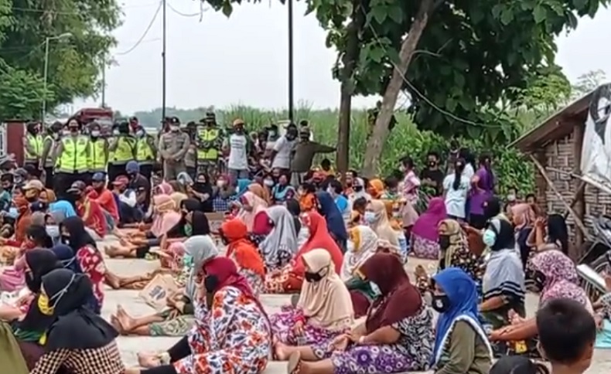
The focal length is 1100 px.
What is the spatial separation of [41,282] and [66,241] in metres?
3.09

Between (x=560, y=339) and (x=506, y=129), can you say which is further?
(x=506, y=129)

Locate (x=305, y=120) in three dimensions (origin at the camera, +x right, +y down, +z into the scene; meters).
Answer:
(-0.01, -1.38, 22.81)

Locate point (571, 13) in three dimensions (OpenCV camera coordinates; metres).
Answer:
(3.74, -2.44, 15.38)

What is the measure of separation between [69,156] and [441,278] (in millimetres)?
12558

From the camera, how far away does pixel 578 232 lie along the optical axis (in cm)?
1148

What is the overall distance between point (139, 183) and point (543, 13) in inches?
272

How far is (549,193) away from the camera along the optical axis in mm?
12664

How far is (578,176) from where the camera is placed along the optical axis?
11.2 meters

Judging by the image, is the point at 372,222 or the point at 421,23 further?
the point at 421,23

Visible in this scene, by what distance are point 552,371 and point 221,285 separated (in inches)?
148

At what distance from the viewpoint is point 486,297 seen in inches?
328

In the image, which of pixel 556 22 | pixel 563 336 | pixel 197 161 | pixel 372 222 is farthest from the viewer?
pixel 197 161

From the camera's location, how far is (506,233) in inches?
334

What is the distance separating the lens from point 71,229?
9.35 metres

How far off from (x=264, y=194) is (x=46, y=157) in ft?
18.4

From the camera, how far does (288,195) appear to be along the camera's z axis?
1548 centimetres

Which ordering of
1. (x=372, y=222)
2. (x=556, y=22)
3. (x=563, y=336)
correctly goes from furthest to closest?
(x=556, y=22), (x=372, y=222), (x=563, y=336)

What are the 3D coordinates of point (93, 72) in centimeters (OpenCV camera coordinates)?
(-821, -444, 4234)

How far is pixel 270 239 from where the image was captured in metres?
12.6

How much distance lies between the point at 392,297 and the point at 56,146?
12534 millimetres

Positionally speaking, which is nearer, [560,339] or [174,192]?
[560,339]

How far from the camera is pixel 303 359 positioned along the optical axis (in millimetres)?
7648
